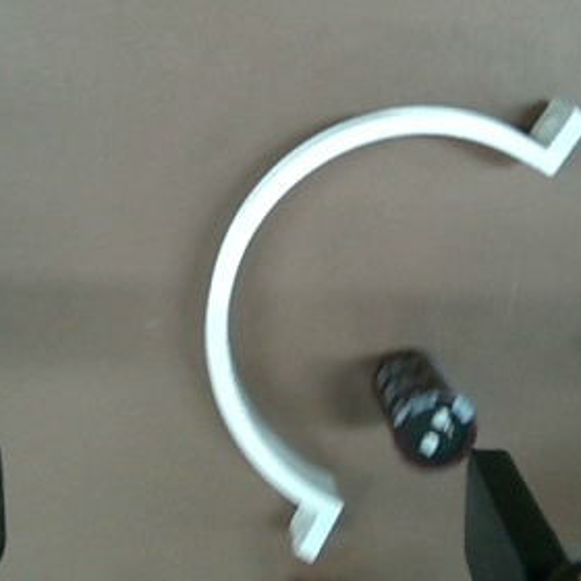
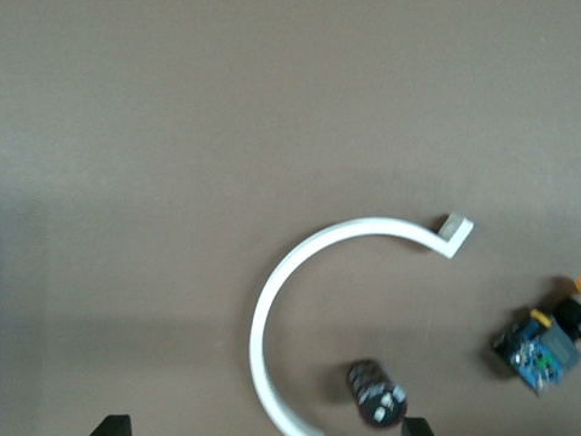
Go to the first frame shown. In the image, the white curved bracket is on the right.
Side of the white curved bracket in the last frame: right.
